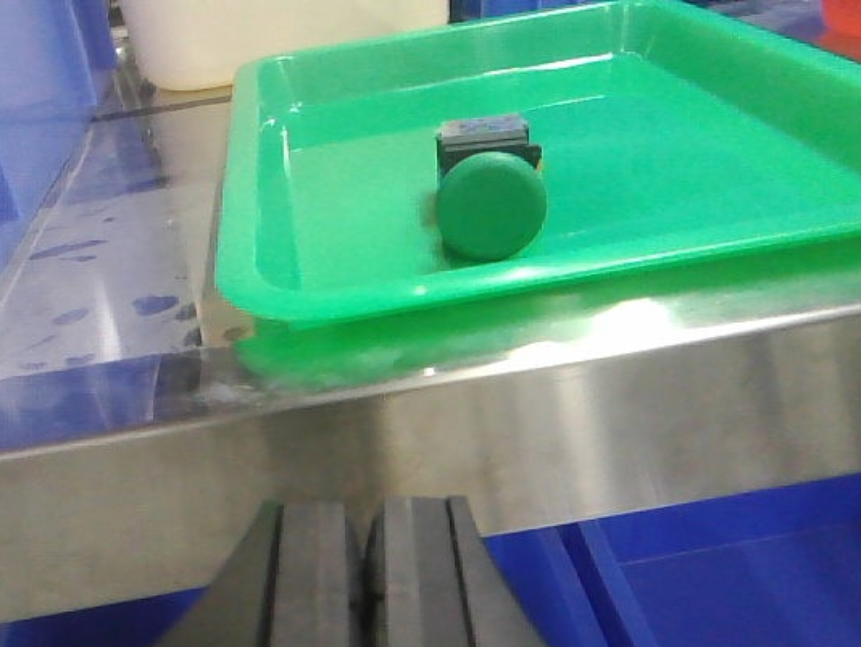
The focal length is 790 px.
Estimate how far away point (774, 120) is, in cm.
35.5
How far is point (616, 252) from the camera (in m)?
0.23
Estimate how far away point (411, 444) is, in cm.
19.2
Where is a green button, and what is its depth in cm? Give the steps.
Position in the image: (494, 200)
Edges: (437, 206), (545, 206)
Size in the image = 545 - 437 = 108 px
True size: about 3.6 cm
Depth = focal length * true size / size in the image = 790 * 3.6 / 108 = 26.3 cm
